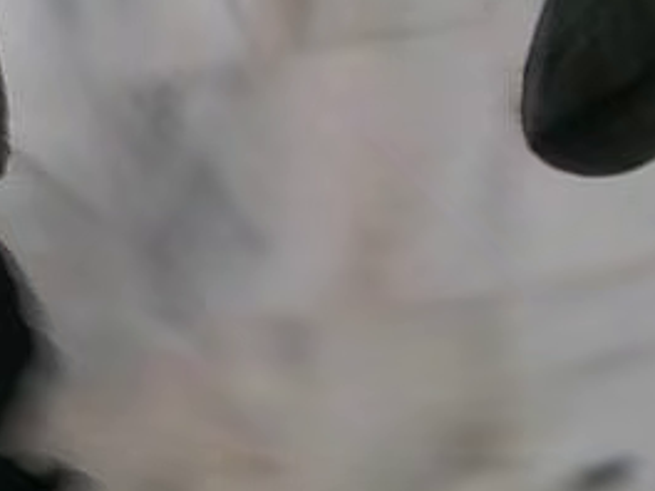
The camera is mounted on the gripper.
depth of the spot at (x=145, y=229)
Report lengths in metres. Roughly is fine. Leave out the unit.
0.93
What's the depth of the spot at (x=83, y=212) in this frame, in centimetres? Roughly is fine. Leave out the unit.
92
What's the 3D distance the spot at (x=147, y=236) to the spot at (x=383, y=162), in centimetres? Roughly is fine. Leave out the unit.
23
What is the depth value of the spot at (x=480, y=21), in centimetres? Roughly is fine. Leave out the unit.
83
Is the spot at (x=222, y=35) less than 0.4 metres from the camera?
nope
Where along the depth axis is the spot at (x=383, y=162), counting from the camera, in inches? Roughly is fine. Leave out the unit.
35
